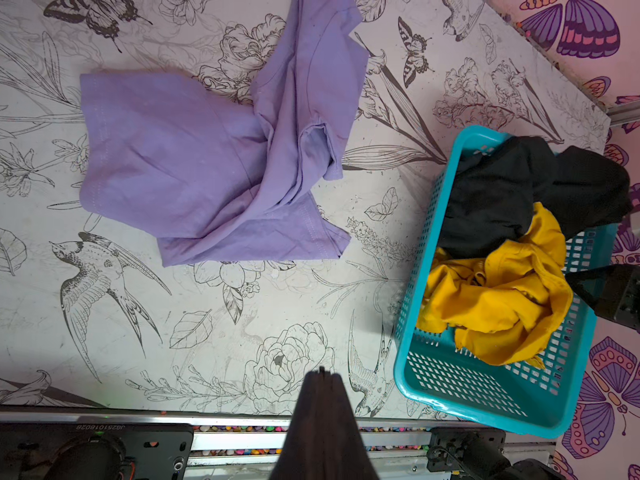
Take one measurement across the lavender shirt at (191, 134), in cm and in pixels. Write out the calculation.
Actual size ≈ 29.9 cm
Endpoints: (89, 139), (350, 127)
Apparent size = sqrt((350 - 89)^2 + (139 - 127)^2) = 261 px
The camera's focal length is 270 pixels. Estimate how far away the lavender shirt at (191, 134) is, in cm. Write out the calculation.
Depth = focal length * actual size / apparent size = 270 * 29.9 / 261 = 30.9 cm
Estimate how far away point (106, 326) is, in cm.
30.0
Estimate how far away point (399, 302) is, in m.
0.446
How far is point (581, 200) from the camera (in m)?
0.405
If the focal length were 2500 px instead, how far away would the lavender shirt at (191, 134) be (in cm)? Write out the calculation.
Depth = focal length * actual size / apparent size = 2500 * 29.9 / 261 = 286.4 cm
